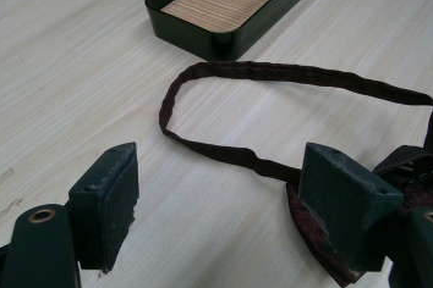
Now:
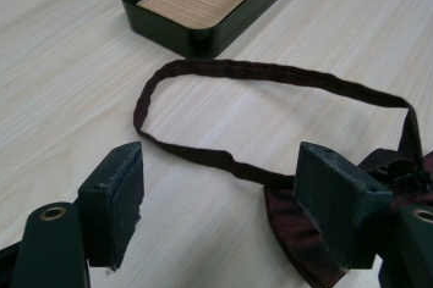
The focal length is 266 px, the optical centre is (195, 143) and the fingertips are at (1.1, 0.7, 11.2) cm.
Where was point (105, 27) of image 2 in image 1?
[131, 33]
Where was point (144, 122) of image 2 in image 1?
[168, 121]
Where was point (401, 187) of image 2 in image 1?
[427, 183]
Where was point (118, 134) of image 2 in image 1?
[144, 133]
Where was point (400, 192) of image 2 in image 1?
[426, 188]
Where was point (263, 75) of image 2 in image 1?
[284, 75]
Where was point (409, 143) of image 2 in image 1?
out of view
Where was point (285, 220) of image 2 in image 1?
[308, 215]
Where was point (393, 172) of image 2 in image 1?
[418, 169]
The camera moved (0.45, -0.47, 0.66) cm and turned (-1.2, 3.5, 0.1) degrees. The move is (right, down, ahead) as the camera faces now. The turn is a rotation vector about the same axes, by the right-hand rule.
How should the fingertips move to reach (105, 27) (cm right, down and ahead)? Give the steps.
Same point in image 1: (131, 33)
Lens distortion: small
With the camera's turn undone = (131, 33) rotated by (1.2, -3.5, -0.1) degrees = (113, 25)
Shift in x = 113 − 105 = 8 px, too small to triangulate
Depth by eye ≈ 24.6 cm
Right of the camera ≈ -8.4 cm
Down from the camera ≈ -10.9 cm
From the fingertips = (right, down, depth) − fingertips = (-8.4, -10.9, 24.6) − (1.1, 0.7, 11.2) = (-9.5, -11.6, 13.4) cm
Would the fingertips close on that exact spot? no
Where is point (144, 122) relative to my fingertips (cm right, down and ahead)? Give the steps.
Same point in image 1: (168, 121)
Lens distortion: small
With the camera's turn undone = (168, 121) rotated by (1.2, -3.5, -0.1) degrees = (151, 115)
Shift in x = 151 − 144 = 7 px, too small to triangulate
Depth by eye ≈ 18.6 cm
Right of the camera = (x − centre x) × depth / focal length = (144 − 195) × 18.6 / 266 = -3.6 cm
Down from the camera = (y − centre y) × depth / focal length = (122 − 143) × 18.6 / 266 = -1.5 cm
From the fingertips = (right, down, depth) − fingertips = (-3.6, -1.5, 18.6) − (1.1, 0.7, 11.2) = (-4.7, -2.2, 7.4) cm
Would the fingertips close on that exact spot? no
